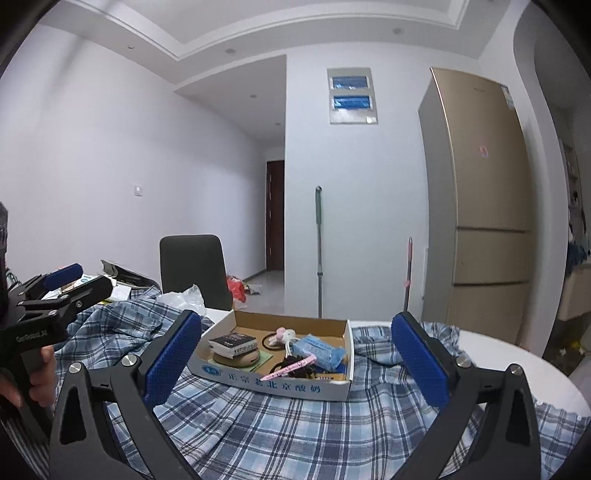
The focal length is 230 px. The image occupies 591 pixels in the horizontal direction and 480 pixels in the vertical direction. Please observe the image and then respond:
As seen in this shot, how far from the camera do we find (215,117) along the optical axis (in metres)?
2.563

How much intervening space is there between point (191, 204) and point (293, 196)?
4.708 ft

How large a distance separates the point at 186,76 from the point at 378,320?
9.115ft

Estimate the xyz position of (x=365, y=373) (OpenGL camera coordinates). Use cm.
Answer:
(11.0, -19.8, -30.1)

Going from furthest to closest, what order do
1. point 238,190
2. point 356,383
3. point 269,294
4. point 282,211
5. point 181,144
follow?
point 282,211 → point 238,190 → point 269,294 → point 181,144 → point 356,383

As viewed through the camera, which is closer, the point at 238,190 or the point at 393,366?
the point at 393,366

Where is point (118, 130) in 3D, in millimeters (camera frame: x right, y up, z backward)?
(-1435, 941, -1244)

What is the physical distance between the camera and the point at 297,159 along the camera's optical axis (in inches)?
57.26

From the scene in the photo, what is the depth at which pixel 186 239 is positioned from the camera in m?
1.084

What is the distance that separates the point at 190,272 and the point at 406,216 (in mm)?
1309

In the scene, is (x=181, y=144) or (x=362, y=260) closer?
(x=362, y=260)

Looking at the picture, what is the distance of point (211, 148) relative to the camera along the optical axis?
2592 mm

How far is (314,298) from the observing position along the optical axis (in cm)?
149.3

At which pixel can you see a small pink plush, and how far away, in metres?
(286, 335), 0.384 metres

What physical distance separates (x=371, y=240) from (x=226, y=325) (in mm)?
1149

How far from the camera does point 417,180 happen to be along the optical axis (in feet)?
4.097

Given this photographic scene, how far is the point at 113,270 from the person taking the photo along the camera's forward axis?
55.0 centimetres

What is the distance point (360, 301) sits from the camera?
140.9 centimetres
